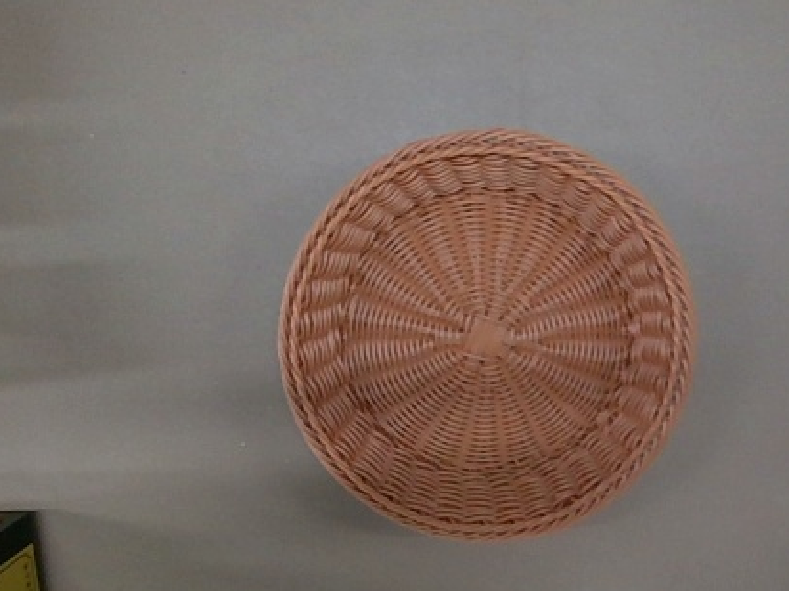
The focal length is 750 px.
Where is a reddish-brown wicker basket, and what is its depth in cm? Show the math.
Pixel: (489, 320)
Endpoints: (280, 334), (694, 334)
Span in the image = 694 − 280 = 414 px
True span ≈ 29.1 cm
Depth = focal length × true span ÷ span in the image = 750 × 29.1 ÷ 414 = 52.7 cm
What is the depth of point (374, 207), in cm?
52.2
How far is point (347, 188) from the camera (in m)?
0.499
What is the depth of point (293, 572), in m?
0.610
